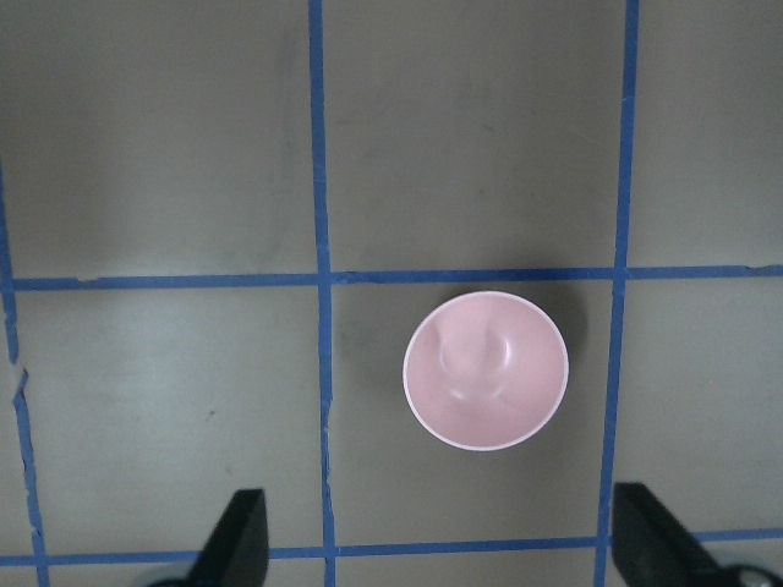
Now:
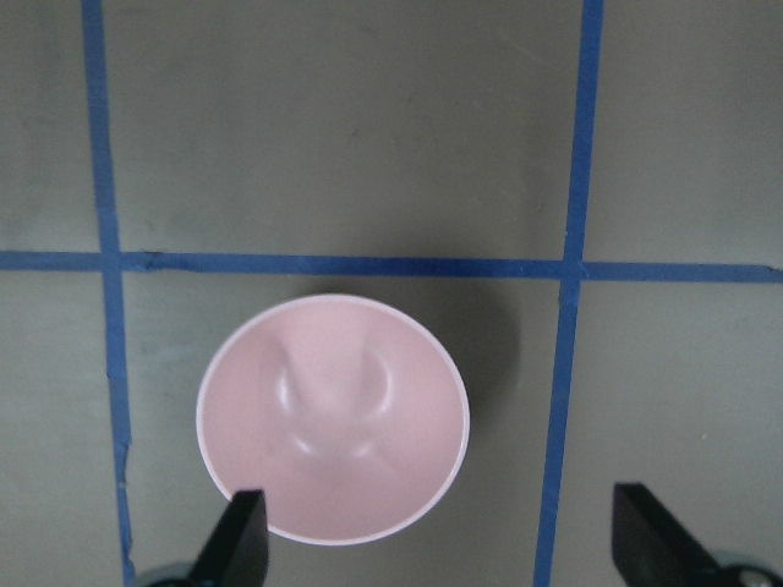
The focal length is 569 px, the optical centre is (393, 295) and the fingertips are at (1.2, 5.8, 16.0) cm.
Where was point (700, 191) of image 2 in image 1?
[700, 219]
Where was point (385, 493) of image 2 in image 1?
[509, 421]
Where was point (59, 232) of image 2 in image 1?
[291, 261]
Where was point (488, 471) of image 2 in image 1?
[569, 411]
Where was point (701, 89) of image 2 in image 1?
[698, 157]
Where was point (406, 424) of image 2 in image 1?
[521, 377]
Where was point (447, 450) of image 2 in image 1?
[551, 391]
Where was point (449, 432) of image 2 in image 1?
[553, 379]
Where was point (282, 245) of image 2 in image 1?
[434, 264]
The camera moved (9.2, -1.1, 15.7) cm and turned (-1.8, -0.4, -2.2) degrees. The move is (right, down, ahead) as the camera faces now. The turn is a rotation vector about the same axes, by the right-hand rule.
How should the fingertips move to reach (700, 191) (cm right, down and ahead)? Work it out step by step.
Same point in image 1: (700, 219)
Lens distortion: small, but the shift is too small to rely on once the turn is undone
Depth by eye ≈ 28.5 cm
Right of the camera = (x − centre x) × depth ÷ focal length = (700 − 393) × 28.5 ÷ 569 = 15.4 cm
Down from the camera = (y − centre y) × depth ÷ focal length = (191 − 295) × 28.5 ÷ 569 = -5.2 cm
Offset = (right, down, depth) − fingertips = (15.4, -5.2, 28.5) − (1.2, 5.8, 16.0) = (14.2, -11.0, 12.5) cm
Between the fingers? no
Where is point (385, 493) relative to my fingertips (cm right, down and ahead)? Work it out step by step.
Same point in image 1: (509, 421)
Lens distortion: small
With the camera's turn undone = (509, 421) rotated by (1.8, 0.4, 2.2) degrees = (508, 407)
Parallax in x = 508 − 385 = 123 px
Pixels from centre = 508 − 393 = 115 px
Depth = (focal length × move right − pixels from centre × move ahead) ÷ parallax = (569 × 9.2 − 115 × 15.7) ÷ 123 = (5234.8 − 1805.5) ÷ 123 = 3429.3 ÷ 123 = 27.9 cm
Right of the camera = (x − centre x) × depth ÷ focal length = (385 − 393) × 27.9 ÷ 569 = -0.4 cm
Down from the camera = (y − centre y) × depth ÷ focal length = (493 − 295) × 27.9 ÷ 569 = 9.7 cm
Offset = (right, down, depth) − fingertips = (-0.4, 9.7, 27.9) − (1.2, 5.8, 16.0) = (-1.6, 3.9, 11.9) cm
Between the fingers? no
